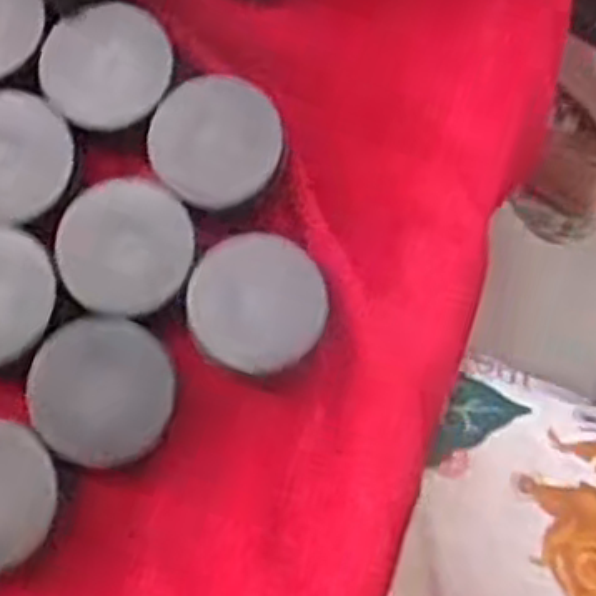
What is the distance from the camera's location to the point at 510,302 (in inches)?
42.83

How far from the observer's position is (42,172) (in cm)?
26.0

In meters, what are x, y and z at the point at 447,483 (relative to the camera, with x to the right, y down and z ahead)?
(0.054, 0.068, 0.390)

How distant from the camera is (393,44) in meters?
0.282

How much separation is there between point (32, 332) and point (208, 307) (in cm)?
4.1

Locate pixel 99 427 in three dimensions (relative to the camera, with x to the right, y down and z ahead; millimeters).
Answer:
(-45, 29, 249)

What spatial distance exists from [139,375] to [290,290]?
40 mm

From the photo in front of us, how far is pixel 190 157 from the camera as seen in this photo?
10.22 inches

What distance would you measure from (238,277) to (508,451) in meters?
0.184

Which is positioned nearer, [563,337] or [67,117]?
[67,117]

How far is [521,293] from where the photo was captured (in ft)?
3.558

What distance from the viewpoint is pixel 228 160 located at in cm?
25.9

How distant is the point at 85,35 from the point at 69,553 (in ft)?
0.406

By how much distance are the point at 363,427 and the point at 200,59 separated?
102mm

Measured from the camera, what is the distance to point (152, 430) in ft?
0.821

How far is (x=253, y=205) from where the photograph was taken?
25.8cm

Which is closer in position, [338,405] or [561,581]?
[338,405]

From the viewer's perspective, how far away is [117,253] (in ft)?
0.841

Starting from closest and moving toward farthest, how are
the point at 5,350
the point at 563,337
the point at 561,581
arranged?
1. the point at 5,350
2. the point at 561,581
3. the point at 563,337

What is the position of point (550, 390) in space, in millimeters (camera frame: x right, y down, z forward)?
(106, 39, 447)

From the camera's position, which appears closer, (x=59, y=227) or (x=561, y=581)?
(x=59, y=227)

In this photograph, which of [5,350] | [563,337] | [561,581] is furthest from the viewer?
[563,337]

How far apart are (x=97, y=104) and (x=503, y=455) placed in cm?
21.4
